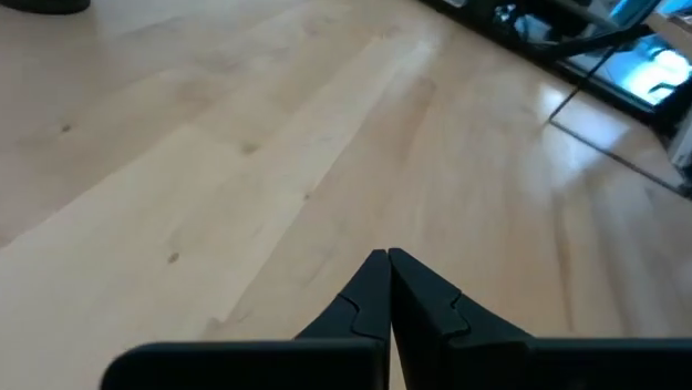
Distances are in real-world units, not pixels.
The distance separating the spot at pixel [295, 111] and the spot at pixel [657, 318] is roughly 32.5 cm.
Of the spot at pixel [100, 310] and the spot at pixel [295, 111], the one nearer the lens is the spot at pixel [100, 310].
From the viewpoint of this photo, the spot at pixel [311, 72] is 33.4 cm away.
